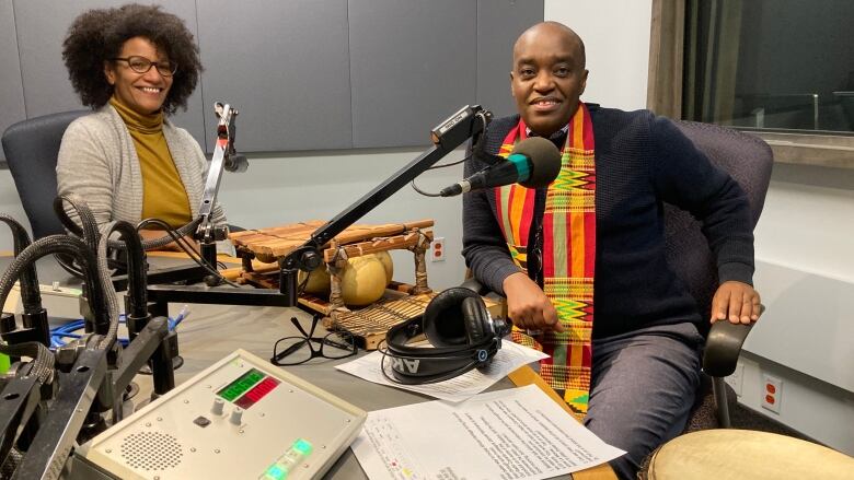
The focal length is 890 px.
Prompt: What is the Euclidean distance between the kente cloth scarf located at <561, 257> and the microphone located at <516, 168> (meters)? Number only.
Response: 0.71

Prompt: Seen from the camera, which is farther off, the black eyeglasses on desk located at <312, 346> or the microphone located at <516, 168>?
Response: black eyeglasses on desk

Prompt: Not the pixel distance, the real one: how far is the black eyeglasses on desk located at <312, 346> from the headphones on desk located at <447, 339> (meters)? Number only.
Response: 0.25

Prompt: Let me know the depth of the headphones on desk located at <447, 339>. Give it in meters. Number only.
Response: 1.51

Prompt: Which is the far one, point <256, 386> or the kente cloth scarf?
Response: kente cloth scarf

